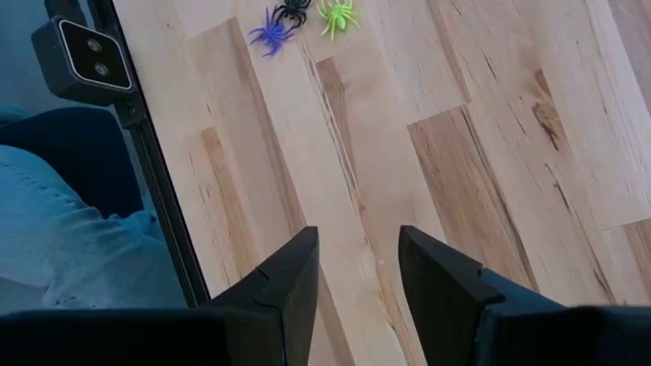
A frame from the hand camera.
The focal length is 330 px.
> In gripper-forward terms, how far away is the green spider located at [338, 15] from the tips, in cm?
15.6cm
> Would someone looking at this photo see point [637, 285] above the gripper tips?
no
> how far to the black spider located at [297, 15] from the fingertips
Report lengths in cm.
18.9cm
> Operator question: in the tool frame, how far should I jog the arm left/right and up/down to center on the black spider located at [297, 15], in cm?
3.5cm to the left; 8.5cm up
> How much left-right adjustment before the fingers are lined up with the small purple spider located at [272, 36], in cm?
5.4cm to the left
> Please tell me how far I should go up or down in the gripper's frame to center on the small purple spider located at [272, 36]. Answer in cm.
7.2cm up
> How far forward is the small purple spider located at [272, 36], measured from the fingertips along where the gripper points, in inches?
6.5in
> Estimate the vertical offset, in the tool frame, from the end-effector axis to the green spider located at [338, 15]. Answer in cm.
8.4cm up
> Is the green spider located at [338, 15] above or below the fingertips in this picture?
above
